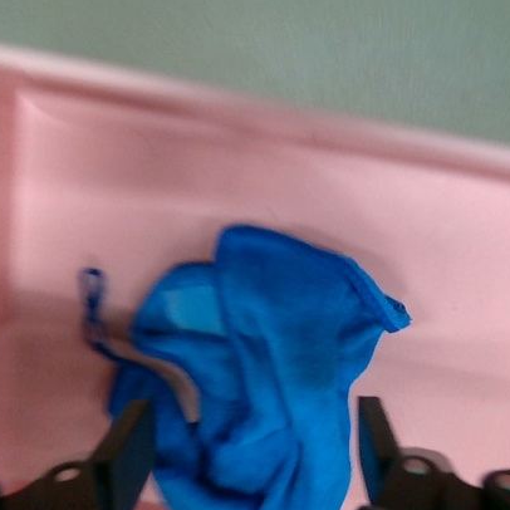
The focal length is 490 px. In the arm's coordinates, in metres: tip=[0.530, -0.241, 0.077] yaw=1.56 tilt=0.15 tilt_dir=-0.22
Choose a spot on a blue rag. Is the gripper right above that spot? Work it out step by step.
Blue rag: at (274, 327)
Where the gripper would land: (263, 350)
Offset right in the image ≈ 0.005 m
Offset up in the image ≈ 0.011 m
Image right, in the arm's axes = (cos(yaw), sin(yaw)) = (cos(1.56), sin(1.56)) = (0.011, 1.000)
Image up, in the arm's axes = (-sin(yaw), cos(yaw)) = (-1.000, 0.011)
Move = offset right × image right + offset up × image up = 0.005 × (0.011, 1.000) + 0.011 × (-1.000, 0.011) = (-0.011, 0.005) m
Target = tip + move = (0.530, -0.241) + (-0.011, 0.005) = (0.519, -0.236) m
Length of the move = √((-0.011)² + 0.005²) = 0.012 m
Lined up (within 0.02 m)? 0.012 < 0.02, so yes
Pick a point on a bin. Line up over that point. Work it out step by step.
Bin: at (37, 166)
Where the gripper would land: (263, 350)
Offset right in the image ≈ -0.106 m
Offset up in the image ≈ 0.077 m
Image right, in the arm's axes = (cos(yaw), sin(yaw)) = (cos(1.56), sin(1.56)) = (0.011, 1.000)
Image up, in the arm's axes = (-sin(yaw), cos(yaw)) = (-1.000, 0.011)
Move = offset right × image right + offset up × image up = -0.106 × (0.011, 1.000) + 0.077 × (-1.000, 0.011) = (-0.078, -0.105) m
Target = tip + move = (0.530, -0.241) + (-0.078, -0.105) = (0.452, -0.346) m
Length of the move = √((-0.078)² + (-0.105)²) = 0.131 m
Lined up before moving (within 0.02 m)? 0.131 ≥ 0.02, so no
